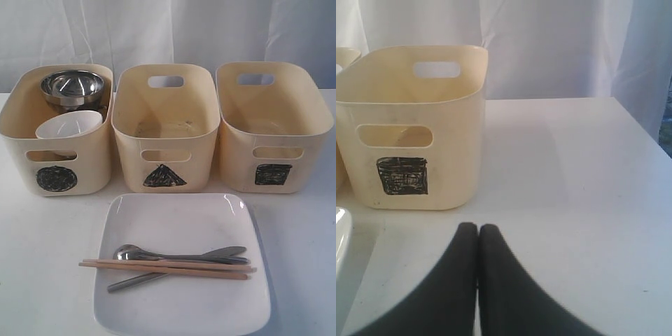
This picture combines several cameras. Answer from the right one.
can u tell if the square bin near (x=451, y=140) is left or right of gripper
Answer:
left
Depth reading at the square bin near (x=451, y=140) (centimetres)? No need to be exact.
Answer:
33
